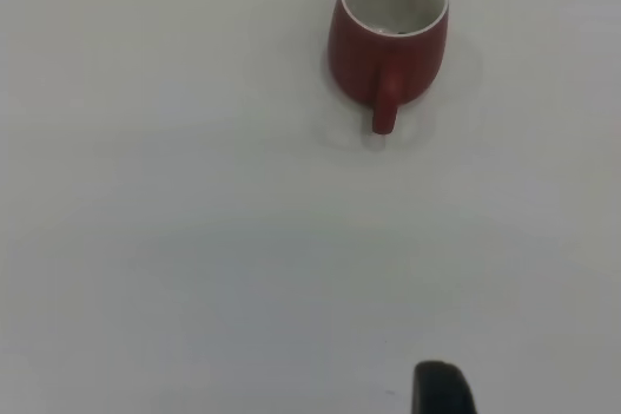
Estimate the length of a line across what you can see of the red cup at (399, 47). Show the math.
True size ≈ 8.9 cm
Edge pixels: (328, 33), (442, 56)
Apparent size = √((442 - 328)² + (56 - 33)²) = 116 px
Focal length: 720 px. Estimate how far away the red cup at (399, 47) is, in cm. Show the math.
Distance = focal length · true size / apparent size = 720 · 8.9 / 116 = 55.2 cm
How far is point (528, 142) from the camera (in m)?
0.584
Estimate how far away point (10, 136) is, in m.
0.571
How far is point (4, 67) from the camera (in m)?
0.596
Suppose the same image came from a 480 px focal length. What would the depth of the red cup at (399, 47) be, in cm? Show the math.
Distance = focal length · true size / apparent size = 480 · 8.9 / 116 = 36.8 cm
